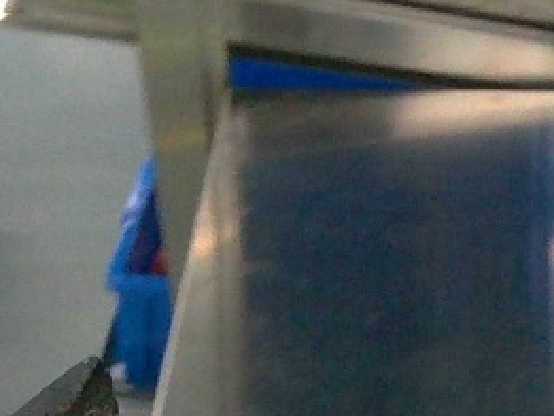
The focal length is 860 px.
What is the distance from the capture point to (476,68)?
2.289 feet

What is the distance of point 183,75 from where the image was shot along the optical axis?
0.691 m

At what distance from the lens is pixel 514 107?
0.662m

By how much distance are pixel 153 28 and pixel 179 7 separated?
2.6 cm

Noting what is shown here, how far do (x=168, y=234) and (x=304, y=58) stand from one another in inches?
7.86

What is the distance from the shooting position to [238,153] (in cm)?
60.7

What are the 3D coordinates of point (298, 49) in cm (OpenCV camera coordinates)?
(1.8, -12.8, 69.5)

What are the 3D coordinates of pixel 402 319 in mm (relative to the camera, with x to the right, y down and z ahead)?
(67, 60, 456)

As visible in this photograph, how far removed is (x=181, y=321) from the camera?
462mm

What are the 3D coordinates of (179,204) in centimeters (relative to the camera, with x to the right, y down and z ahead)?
(-8.2, -0.3, 75.9)

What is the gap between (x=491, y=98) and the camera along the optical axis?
674 mm

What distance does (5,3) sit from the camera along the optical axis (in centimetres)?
75.8

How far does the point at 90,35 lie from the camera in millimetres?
739

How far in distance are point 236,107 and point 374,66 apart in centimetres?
12.6

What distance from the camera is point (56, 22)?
0.735 metres
